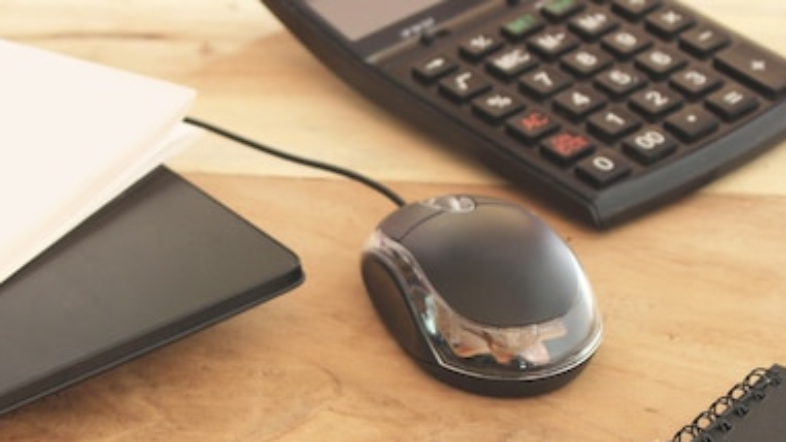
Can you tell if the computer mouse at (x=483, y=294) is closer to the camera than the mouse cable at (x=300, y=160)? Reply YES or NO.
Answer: YES
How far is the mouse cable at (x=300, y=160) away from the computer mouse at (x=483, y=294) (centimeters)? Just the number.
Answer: 16.7
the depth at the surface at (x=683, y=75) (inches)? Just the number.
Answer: 39.7
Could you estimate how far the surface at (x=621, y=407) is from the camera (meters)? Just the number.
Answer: 0.883
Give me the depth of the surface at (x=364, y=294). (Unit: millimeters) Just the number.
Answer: 938
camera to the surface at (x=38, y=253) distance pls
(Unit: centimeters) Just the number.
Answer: 89.2
